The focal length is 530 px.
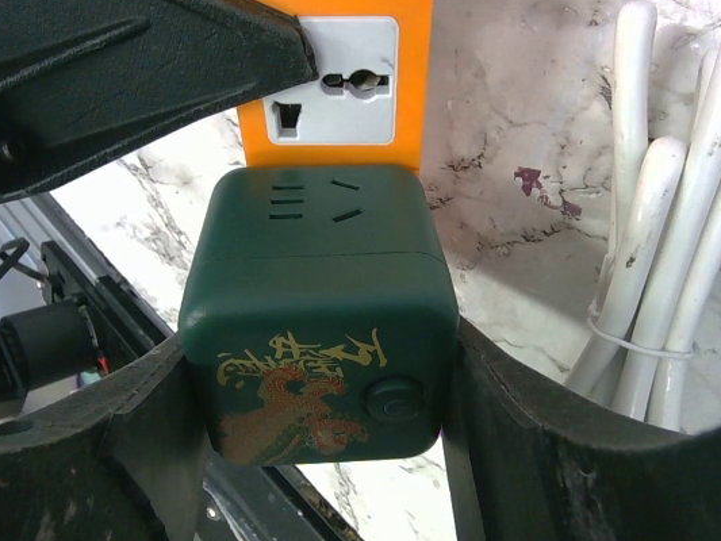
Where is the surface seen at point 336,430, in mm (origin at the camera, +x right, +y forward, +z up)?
(-6, 121, -36)

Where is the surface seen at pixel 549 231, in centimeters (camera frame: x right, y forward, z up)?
(6.2, 17.4, 1.3)

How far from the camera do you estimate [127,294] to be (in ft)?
1.338

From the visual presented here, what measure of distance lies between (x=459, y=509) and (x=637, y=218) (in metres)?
0.074

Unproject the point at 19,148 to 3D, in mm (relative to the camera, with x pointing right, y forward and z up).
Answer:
(-82, 125, 29)

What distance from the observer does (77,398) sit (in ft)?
0.288

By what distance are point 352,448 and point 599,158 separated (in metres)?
0.110

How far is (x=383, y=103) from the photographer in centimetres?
13.2

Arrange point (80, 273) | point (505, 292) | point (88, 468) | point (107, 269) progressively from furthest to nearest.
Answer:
point (80, 273) → point (107, 269) → point (505, 292) → point (88, 468)

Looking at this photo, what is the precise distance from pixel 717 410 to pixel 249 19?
0.164 meters

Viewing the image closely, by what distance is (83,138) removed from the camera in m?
0.127

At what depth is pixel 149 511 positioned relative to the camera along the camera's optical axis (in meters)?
0.086

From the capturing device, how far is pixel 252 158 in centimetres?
14.4

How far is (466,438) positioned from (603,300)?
6.2 centimetres

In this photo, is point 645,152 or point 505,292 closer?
point 645,152

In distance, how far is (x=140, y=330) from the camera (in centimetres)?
39.6

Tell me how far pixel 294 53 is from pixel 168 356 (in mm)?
71

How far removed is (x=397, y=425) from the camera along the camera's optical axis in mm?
121

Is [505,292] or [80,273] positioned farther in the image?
[80,273]

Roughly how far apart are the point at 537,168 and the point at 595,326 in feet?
0.194

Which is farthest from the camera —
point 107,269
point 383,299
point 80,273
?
point 80,273

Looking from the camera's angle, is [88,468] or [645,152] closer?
[88,468]

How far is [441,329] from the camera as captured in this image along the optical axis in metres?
0.105
